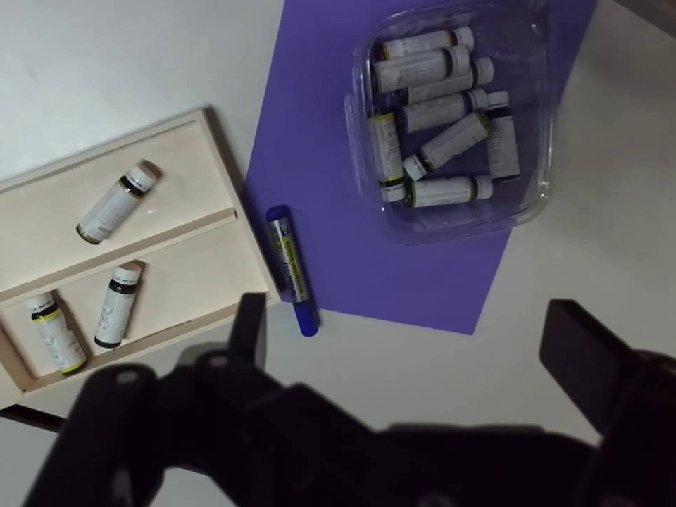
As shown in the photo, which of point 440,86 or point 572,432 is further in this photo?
point 572,432

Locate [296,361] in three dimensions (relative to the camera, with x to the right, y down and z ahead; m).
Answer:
(-0.042, 0.109, 0.520)

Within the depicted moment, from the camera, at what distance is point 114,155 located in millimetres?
428

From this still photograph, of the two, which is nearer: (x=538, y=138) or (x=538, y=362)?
(x=538, y=138)

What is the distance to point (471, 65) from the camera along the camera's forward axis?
0.431 meters

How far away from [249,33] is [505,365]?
41.4cm

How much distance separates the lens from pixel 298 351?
0.517 meters

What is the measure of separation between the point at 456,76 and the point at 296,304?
0.242 m

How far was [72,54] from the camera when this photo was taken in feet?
1.312

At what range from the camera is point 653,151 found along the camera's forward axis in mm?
510

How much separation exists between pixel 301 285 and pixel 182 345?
0.131m

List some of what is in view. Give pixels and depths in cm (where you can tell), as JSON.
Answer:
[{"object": "tan box", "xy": [23, 235], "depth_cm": 43.6}, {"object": "clear plastic container", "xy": [544, 162]}, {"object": "purple sheet", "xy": [421, 289], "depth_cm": 51.4}]

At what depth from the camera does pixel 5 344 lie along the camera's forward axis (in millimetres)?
455

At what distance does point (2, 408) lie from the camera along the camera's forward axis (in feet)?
1.495

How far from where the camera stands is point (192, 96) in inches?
16.71

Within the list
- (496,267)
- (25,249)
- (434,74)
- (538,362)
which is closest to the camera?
(434,74)

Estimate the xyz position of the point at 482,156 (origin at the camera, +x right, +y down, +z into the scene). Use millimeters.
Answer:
(128, -86, 468)

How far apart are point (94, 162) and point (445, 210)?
311mm
